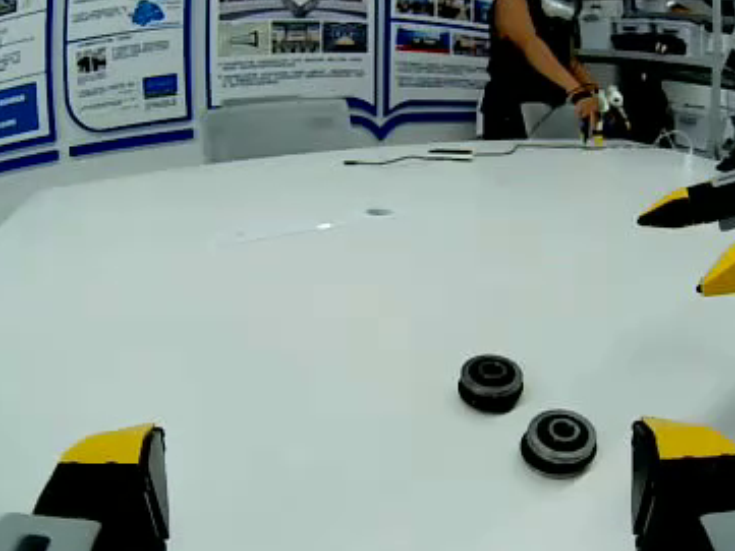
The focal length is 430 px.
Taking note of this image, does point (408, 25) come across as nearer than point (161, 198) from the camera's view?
No

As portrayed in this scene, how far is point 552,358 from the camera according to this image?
307mm

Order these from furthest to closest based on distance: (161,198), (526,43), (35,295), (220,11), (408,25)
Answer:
(408,25) > (220,11) > (526,43) > (161,198) > (35,295)

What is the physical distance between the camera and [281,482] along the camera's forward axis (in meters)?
0.216

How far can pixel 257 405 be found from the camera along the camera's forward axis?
273mm

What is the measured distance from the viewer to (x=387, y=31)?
2.166 meters

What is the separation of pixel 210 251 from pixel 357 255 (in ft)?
0.607

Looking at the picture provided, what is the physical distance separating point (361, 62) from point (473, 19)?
844mm

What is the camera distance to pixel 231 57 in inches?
74.39

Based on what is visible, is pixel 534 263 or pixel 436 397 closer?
pixel 436 397

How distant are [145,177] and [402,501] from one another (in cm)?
99.2

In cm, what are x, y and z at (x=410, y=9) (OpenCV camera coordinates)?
(23.4, -154.3, 215.2)

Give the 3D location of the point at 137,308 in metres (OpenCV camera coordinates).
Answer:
(-0.228, 0.037, 0.384)

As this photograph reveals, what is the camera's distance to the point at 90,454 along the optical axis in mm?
82

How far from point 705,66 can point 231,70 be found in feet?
8.303

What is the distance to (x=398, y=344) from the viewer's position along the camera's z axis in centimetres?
33.7

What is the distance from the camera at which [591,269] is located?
445 millimetres

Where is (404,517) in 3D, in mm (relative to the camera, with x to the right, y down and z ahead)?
(17, 124, 195)

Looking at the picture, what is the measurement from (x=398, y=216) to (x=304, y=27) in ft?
6.060

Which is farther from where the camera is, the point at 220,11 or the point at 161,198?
the point at 220,11

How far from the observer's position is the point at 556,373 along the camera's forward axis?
0.958 feet

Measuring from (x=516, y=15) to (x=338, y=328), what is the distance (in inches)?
58.49

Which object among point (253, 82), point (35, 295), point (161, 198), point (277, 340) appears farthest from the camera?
point (253, 82)
